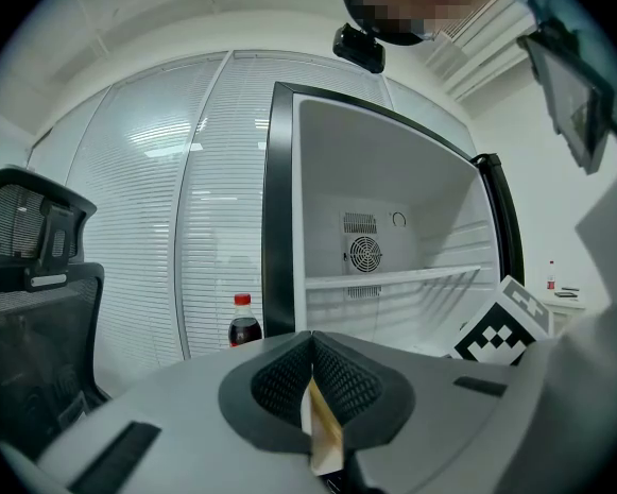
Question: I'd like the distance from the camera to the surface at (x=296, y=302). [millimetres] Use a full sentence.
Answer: The estimated depth of the surface at (x=296, y=302) from the camera is 102 mm.

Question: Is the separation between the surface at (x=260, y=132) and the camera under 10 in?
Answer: no

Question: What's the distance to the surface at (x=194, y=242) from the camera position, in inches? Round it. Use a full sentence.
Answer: The z-distance from the camera to the surface at (x=194, y=242) is 22 in.

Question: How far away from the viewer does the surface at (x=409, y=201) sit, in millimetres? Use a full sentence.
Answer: The surface at (x=409, y=201) has a depth from the camera of 374 mm.

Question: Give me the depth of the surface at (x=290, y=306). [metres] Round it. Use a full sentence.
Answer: Along the camera's viewing axis, the surface at (x=290, y=306) is 0.10 m out.

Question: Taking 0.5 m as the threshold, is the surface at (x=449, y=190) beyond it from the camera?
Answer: no

